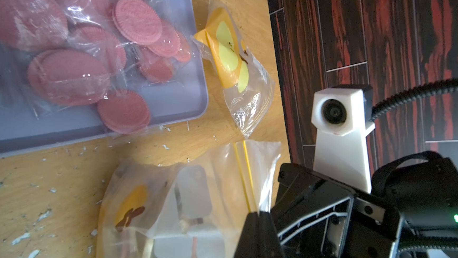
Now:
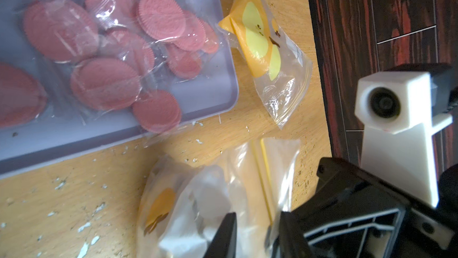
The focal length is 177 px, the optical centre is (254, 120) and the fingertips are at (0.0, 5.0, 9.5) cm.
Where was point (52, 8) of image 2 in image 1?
out of view
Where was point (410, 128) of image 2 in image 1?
[353, 131]
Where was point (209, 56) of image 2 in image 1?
[181, 64]
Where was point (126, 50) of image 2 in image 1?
[98, 47]
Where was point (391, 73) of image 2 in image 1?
[338, 89]
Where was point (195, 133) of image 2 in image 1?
[161, 138]
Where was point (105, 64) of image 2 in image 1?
[73, 57]
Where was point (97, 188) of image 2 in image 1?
[44, 192]
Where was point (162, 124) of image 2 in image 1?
[129, 124]
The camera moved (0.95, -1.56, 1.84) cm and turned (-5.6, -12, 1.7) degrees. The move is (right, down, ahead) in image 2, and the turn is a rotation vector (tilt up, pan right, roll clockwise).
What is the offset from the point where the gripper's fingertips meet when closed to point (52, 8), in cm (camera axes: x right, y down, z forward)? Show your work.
Same point in image 1: out of view, so can't triangulate
Depth by eye: about 13.9 cm
Right of the camera: about -15.9 cm
Down from the camera: about -8.3 cm
Offset = (right, down, depth) - fingertips = (-15.9, -8.3, 13.9) - (0.0, 5.0, 9.5) = (-15.9, -13.3, 4.4) cm
Would closing now pinch that exact spot? no
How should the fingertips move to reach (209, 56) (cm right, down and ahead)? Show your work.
Same point in image 1: (181, 64)
Lens distortion: small
Corrected for the turn = (181, 64) rotated by (5.6, 12, -1.7) degrees = (218, 50)
Shift in x = 218 - 209 = 9 px, too small to triangulate
Depth by eye: about 24.7 cm
Right of the camera: about -6.3 cm
Down from the camera: about -8.5 cm
Offset = (right, down, depth) - fingertips = (-6.3, -8.5, 24.7) - (0.0, 5.0, 9.5) = (-6.3, -13.5, 15.2) cm
Would closing now pinch that exact spot? no
